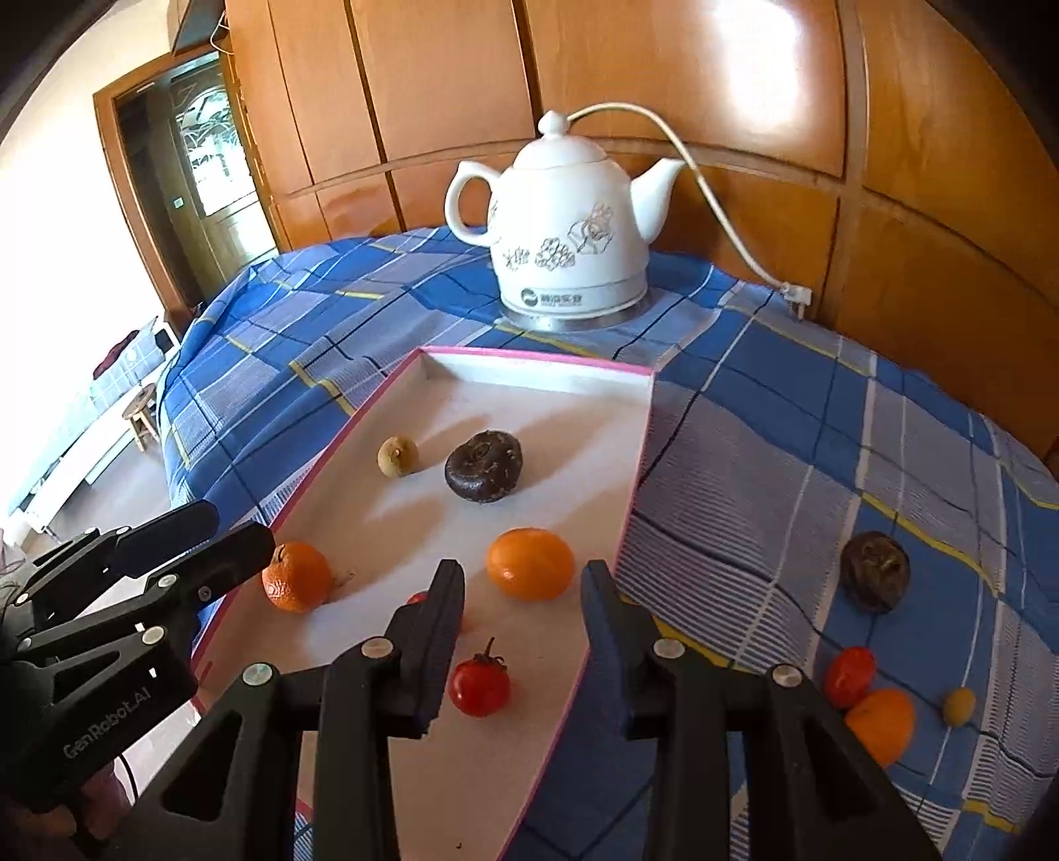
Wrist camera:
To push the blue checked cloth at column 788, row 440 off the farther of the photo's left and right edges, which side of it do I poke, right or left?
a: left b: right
b
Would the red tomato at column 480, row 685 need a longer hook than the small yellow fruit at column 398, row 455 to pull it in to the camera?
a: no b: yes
a
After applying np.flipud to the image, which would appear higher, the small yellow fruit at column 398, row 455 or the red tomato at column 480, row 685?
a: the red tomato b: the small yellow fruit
a
